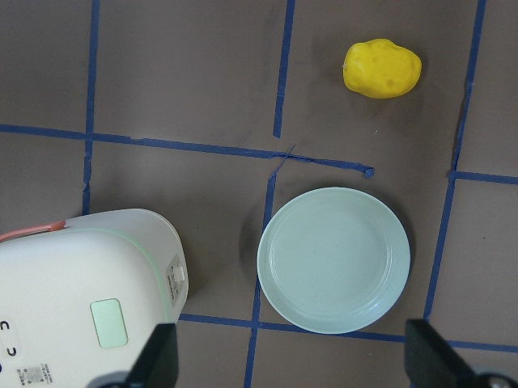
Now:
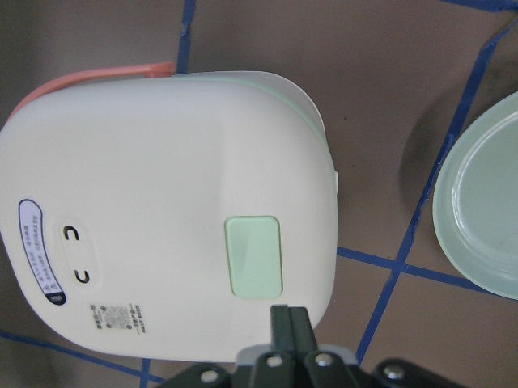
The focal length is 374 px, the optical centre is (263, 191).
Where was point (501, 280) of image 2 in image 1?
[319, 322]
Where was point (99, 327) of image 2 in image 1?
[23, 384]
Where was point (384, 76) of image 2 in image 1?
[216, 200]
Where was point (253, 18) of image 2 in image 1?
[129, 174]
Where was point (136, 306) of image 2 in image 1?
[45, 365]
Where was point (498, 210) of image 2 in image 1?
[304, 274]
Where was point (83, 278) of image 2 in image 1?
[12, 352]
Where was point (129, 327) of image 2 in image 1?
[42, 380]
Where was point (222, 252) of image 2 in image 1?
[91, 322]
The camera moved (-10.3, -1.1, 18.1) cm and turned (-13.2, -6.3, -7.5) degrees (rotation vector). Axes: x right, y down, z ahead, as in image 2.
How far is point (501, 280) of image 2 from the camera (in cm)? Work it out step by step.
Match in image 1: (319, 322)
Lens distortion: small
With the camera's turn undone = (319, 322) rotated by (13.2, 6.3, 7.5) degrees = (346, 241)
Disparity in x = 346 - 501 = -155 px
Pixels from centre = 346 - 263 = 83 px
Depth = (focal length * move right - pixels from centre * move ahead) / disparity = (374 * (-10.3) - 83 * 18.1) / (-155) = (-3852.2 - 1502.3) / (-155) = -5354.5 / (-155) = 34.5 cm
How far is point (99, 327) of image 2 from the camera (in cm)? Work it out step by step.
Match in image 1: (23, 384)
Lens distortion: small
With the camera's turn undone = (23, 384) rotated by (13.2, 6.3, 7.5) degrees = (78, 252)
Disparity in y = 252 - 327 = -75 px
Pixels from centre = 252 - 191 = 61 px
Depth = (focal length * move down - pixels from centre * move ahead) / disparity = (374 * (-1.1) - 61 * 18.1) / (-75) = (-411.4 - 1104.1) / (-75) = -1515.5 / (-75) = 20.2 cm
